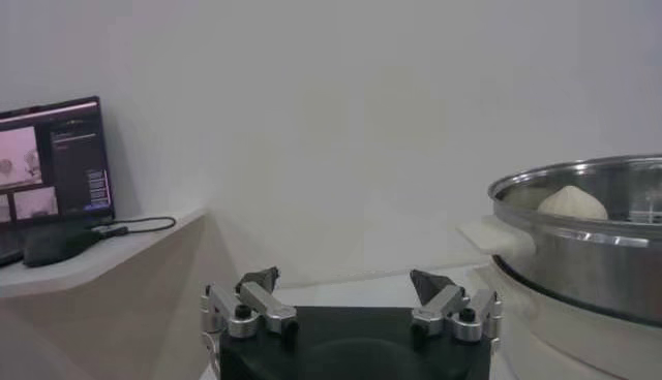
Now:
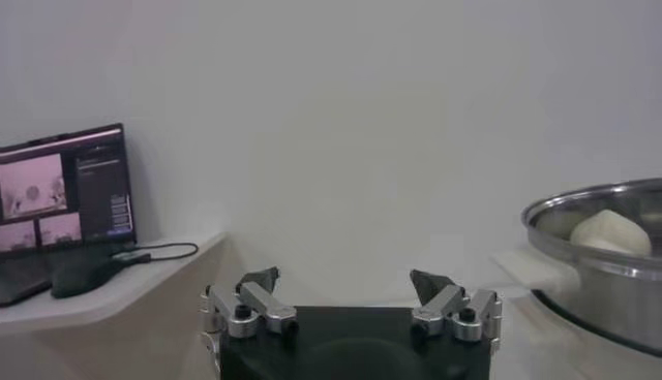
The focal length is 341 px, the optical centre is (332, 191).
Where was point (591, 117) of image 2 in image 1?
[565, 99]
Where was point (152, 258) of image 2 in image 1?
[129, 231]
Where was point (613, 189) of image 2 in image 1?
[576, 167]
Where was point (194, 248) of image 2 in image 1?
[172, 221]
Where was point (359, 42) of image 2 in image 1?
[340, 19]
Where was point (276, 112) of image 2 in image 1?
[257, 88]
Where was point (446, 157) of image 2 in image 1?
[424, 136]
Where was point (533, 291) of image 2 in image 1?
[493, 257]
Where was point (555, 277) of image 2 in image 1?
[513, 243]
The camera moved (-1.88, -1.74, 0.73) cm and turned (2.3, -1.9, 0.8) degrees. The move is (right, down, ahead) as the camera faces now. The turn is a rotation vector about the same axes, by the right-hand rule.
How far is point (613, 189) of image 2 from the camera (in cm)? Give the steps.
Same point in image 1: (576, 167)
Lens distortion: small
Corrected for the turn = (576, 167) rotated by (-2.3, 1.9, -0.8) degrees = (593, 177)
Disparity in x = 593 - 613 = -20 px
Pixels from centre = 593 - 332 = 261 px
Depth = (focal length * move right - pixels from centre * move ahead) / disparity = (341 * (-1.88) - 261 * 0.73) / (-20) = (-641.08 - 190.53) / (-20) = -831.61 / (-20) = 41.6 cm
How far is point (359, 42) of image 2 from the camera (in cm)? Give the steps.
Same point in image 1: (340, 19)
Lens distortion: small
Corrected for the turn = (340, 19) rotated by (-2.3, 1.9, -0.8) degrees = (349, 35)
Disparity in x = 349 - 359 = -10 px
Pixels from centre = 349 - 332 = 17 px
Depth = (focal length * move right - pixels from centre * move ahead) / disparity = (341 * (-1.88) - 17 * 0.73) / (-10) = (-641.08 - 12.41) / (-10) = -653.49 / (-10) = 65.3 cm
